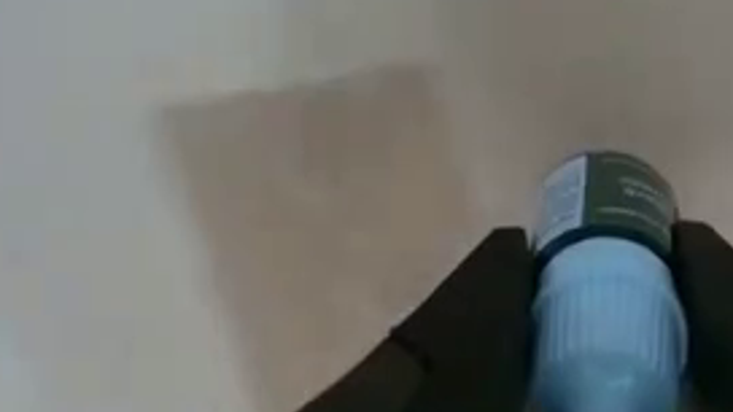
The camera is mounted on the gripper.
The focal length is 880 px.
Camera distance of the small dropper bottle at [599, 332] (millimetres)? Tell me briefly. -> 80 millimeters or so.
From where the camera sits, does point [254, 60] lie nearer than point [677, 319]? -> No.
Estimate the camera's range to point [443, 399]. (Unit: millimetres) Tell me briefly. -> The depth is 66 millimeters.
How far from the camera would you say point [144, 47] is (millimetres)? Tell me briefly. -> Point [144, 47] sits about 139 millimeters away.
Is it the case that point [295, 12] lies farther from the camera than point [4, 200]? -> No.
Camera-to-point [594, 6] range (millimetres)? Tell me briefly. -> Looks like 116 millimeters.
